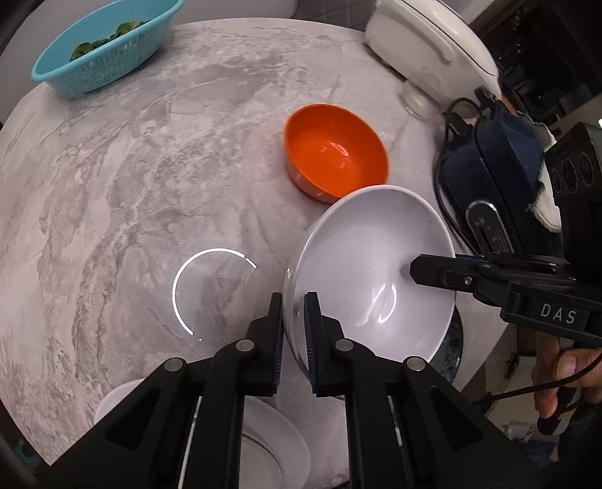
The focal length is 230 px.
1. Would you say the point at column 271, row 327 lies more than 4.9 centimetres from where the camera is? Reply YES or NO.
YES
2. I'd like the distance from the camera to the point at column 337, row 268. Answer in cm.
The camera is 13.9 centimetres from the point at column 337, row 268.
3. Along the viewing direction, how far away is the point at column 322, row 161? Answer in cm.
24.1 centimetres, roughly.
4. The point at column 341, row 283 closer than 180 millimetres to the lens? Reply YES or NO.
YES
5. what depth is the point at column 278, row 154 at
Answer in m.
I'd estimate 0.239 metres.
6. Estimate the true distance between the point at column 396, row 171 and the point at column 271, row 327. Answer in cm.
Somewhere around 28.1 centimetres.
